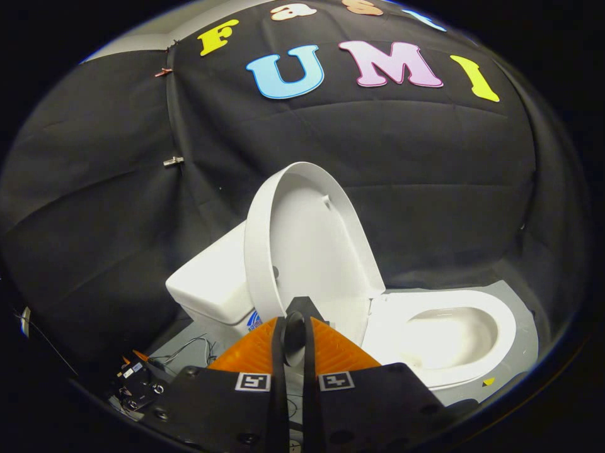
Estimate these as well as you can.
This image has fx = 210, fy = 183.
- Out of the surface at 456,260 and the surface at 236,218, which is closer in?
- the surface at 456,260
- Estimate the distance between the camera and the surface at 362,106.
- 0.640 m
- So how far away from us is the surface at 429,243 in this picture?
- 0.806 m
- How much distance separates the camera from the surface at 200,205?
- 1.073 m
